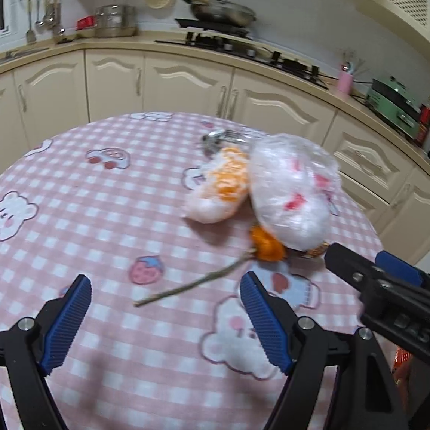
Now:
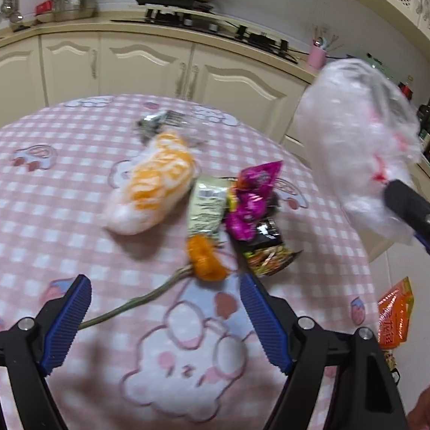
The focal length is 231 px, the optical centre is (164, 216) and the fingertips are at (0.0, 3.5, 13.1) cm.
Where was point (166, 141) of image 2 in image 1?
[232, 154]
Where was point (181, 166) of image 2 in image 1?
[247, 174]
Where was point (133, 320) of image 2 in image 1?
[210, 290]
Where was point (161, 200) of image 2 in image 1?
[239, 195]
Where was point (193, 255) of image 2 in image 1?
[257, 240]
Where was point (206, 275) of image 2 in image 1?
[268, 256]
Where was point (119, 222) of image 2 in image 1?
[204, 210]
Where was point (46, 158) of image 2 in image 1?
[121, 160]
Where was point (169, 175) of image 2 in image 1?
[241, 179]
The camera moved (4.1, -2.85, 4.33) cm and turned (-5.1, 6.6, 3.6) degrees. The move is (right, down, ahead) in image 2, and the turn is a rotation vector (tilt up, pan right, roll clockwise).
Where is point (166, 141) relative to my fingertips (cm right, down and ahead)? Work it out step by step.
Same point in image 1: (232, 154)
Lens distortion: too large to triangulate
Estimated depth ≈ 20.9 cm
Right of the camera ≈ 0.2 cm
Down from the camera ≈ -7.0 cm
Offset = (right, down, depth) - fingertips = (0.2, -7.0, 20.9) - (0.0, 3.5, 13.1) = (0.2, -10.5, 7.8) cm
If I closed now, would that point be between the fingertips? no
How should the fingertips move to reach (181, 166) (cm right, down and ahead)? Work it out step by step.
Same point in image 1: (247, 174)
Lens distortion: too large to triangulate
Estimated depth ≈ 18.8 cm
Right of the camera = (x - centre x) * depth / focal length = (181 - 164) * 18.8 / 231 = 1.4 cm
Down from the camera = (y - centre y) * depth / focal length = (166 - 216) * 18.8 / 231 = -4.1 cm
Offset = (right, down, depth) - fingertips = (1.4, -4.1, 18.8) - (0.0, 3.5, 13.1) = (1.4, -7.6, 5.7) cm
If I closed now, would that point be between the fingertips? no
